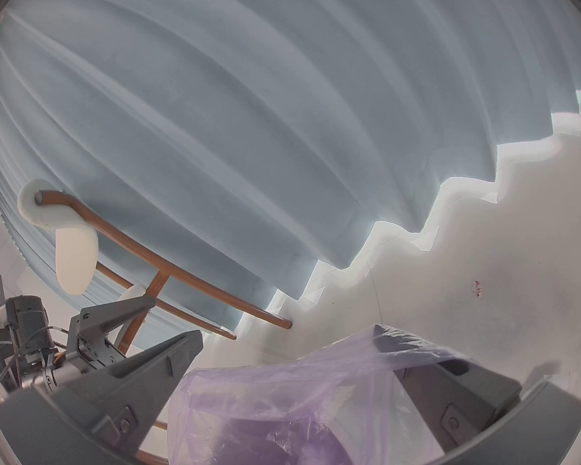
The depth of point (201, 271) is 22.2 inches.
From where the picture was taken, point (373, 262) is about 17.9 inches away.
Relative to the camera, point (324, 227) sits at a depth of 16.2 inches.
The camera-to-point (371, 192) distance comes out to 14.8 inches.
